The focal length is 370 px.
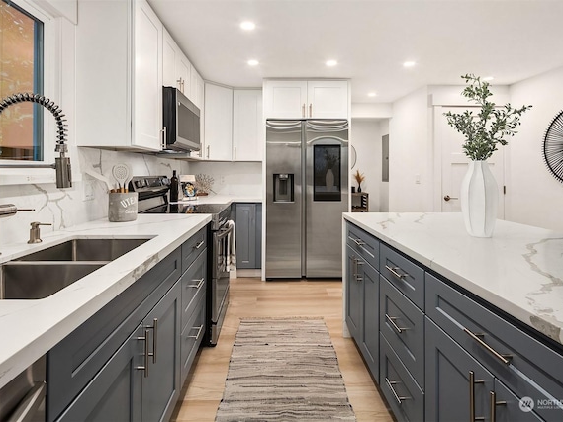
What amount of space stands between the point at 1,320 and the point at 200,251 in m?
1.59

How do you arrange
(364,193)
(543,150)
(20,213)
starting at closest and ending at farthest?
(20,213)
(543,150)
(364,193)

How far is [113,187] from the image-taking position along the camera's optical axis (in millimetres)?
2549

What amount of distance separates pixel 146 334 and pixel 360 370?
151 cm

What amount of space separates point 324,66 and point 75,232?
3084 mm

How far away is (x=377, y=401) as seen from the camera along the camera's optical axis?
1937 millimetres

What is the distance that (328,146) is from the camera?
433 centimetres

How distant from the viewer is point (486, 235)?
1.65m

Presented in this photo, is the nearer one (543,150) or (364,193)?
(543,150)

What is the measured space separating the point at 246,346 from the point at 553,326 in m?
2.17

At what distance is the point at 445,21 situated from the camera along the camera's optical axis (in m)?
2.87

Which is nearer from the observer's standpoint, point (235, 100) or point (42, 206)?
point (42, 206)

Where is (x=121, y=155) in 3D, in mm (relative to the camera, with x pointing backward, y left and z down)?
(-2668, 1168, -403)

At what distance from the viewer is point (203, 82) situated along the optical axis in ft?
14.6

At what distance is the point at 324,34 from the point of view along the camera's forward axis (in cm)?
309

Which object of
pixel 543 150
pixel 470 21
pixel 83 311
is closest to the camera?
pixel 83 311

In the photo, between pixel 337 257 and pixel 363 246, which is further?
pixel 337 257

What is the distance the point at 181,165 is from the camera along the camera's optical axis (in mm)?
4521

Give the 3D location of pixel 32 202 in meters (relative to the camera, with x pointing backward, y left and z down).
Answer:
(-1.68, 1.15, -0.04)

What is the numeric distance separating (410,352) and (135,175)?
2.38 metres

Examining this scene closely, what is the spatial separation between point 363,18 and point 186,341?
2571mm

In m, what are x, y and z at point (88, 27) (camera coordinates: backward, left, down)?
(-2.10, 1.11, -1.06)

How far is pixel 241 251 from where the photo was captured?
14.6 feet
